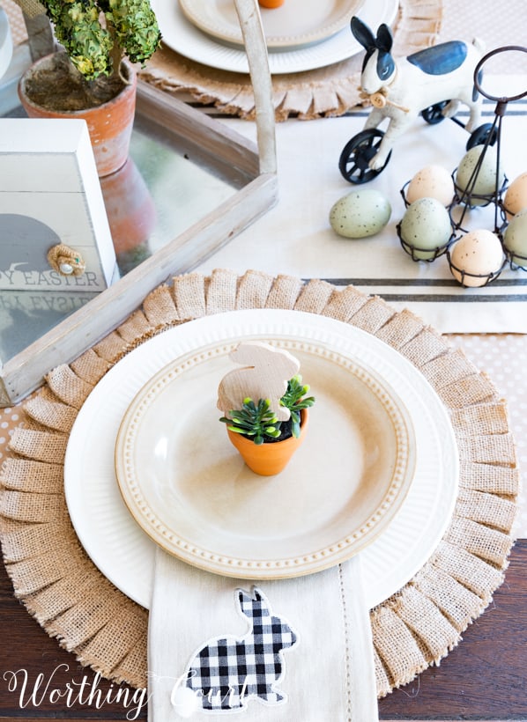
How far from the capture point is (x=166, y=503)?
2.56ft

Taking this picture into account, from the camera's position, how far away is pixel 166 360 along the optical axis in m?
0.93

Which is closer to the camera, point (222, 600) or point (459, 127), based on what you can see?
point (222, 600)

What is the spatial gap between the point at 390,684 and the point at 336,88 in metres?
0.97

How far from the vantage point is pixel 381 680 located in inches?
28.1

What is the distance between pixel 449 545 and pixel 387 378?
0.20 metres

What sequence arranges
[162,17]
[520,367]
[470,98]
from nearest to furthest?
1. [520,367]
2. [470,98]
3. [162,17]

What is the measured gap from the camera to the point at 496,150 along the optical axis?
1111 mm

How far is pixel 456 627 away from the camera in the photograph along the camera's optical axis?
0.75 metres

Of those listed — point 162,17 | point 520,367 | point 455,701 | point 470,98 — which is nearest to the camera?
point 455,701

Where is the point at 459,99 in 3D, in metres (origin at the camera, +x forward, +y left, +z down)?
(1.20, -0.29, -0.39)

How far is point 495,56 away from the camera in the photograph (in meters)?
1.41

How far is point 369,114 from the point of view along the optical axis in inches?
50.8

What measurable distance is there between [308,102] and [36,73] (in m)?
0.43

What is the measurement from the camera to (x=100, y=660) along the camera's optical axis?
2.39 feet

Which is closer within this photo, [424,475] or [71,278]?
[424,475]

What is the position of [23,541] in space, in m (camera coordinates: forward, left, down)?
(0.81, 0.24, 0.18)

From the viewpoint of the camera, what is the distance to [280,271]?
3.68 feet

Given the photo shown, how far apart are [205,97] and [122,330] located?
0.53m

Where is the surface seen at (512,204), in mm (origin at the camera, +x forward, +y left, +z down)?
(1104, -340, -213)

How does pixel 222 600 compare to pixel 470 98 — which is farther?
pixel 470 98

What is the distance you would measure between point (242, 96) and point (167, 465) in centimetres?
76

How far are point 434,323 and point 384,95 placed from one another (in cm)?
32
